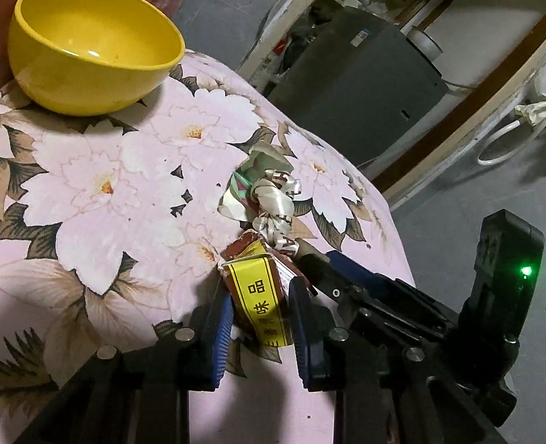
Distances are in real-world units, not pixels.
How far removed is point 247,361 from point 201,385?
58 mm

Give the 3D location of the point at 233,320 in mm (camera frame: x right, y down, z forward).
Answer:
(-20, 51, 127)

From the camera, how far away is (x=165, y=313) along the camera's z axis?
0.106m

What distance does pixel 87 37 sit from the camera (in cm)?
13.9

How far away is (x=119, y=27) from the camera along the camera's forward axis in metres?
0.151

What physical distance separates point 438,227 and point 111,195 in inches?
40.68

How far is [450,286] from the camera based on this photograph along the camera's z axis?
0.732m

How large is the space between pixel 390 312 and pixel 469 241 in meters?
0.860

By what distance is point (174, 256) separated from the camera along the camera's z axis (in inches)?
5.20

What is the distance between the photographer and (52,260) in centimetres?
8.2

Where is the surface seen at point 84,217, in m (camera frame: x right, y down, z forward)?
(-0.093, -0.002, 0.104)

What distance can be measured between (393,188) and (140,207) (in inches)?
38.88

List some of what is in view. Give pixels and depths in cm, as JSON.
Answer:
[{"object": "brown-and-yellow snack wrapper", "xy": [258, 293], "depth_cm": 11.1}, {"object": "yellow bowl", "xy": [93, 43], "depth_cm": 14.6}, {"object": "floral tablecloth", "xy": [89, 196], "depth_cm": 11.2}]

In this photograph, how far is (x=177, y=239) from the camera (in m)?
0.140

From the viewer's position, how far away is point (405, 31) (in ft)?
4.147

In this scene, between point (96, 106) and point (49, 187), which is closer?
point (49, 187)

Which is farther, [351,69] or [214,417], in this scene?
[351,69]

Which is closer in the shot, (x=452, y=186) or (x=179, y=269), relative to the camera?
(x=179, y=269)
